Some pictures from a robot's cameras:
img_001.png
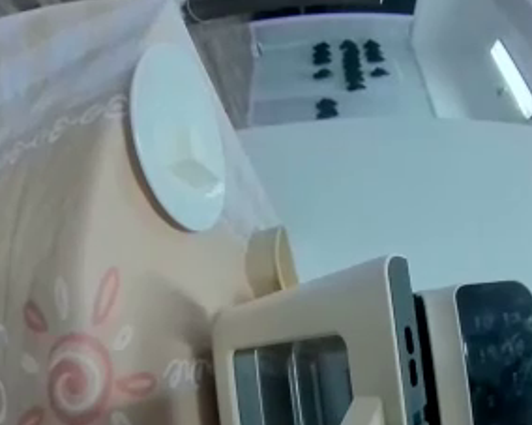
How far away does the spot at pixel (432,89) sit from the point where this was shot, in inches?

121.0

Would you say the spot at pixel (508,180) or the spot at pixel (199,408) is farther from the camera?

spot at pixel (508,180)

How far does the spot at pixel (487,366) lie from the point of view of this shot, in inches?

5.3

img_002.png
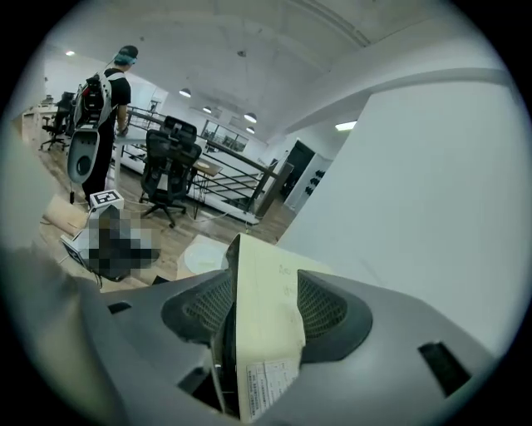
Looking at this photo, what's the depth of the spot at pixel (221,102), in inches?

164.5

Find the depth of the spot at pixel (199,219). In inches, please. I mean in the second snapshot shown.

62.4

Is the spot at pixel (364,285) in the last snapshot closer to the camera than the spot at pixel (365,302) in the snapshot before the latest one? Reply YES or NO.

YES.

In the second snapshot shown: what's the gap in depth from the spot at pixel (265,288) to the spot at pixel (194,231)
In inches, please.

49.0

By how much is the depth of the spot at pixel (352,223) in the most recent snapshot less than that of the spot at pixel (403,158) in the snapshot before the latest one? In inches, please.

10.7

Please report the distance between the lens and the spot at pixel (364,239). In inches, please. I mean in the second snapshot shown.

17.8

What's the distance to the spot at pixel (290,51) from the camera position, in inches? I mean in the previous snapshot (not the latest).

146.9

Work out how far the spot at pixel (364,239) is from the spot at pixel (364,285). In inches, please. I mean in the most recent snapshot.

20.9

